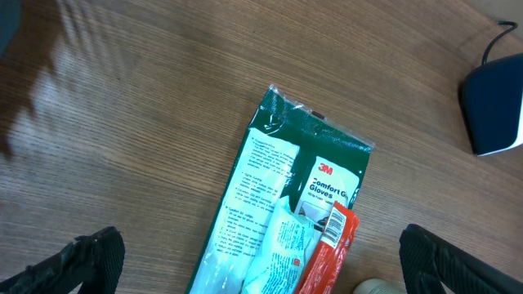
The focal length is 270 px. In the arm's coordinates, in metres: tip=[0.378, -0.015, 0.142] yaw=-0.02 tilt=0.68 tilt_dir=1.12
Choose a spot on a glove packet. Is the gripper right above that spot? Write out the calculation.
Glove packet: pixel (327, 181)
Where the gripper would land: (207, 209)
Error right in the picture ≈ 0.115 m
Error up in the picture ≈ 0.026 m
Picture right, in the arm's axes = (cos(yaw), sin(yaw)) = (cos(-0.02), sin(-0.02)) = (1.000, -0.020)
Picture up, in the arm's axes = (-sin(yaw), cos(yaw)) = (0.020, 1.000)
Move = error right × picture right + error up × picture up = 0.115 × (1.000, -0.020) + 0.026 × (0.020, 1.000) = (0.116, 0.024) m
Target = tip + move = (0.378, -0.015) + (0.116, 0.024) = (0.494, 0.009) m
Length of the move = √(0.116² + 0.024²) = 0.118 m
Lined up (within 0.02 m)? 0.118 ≥ 0.02, so no
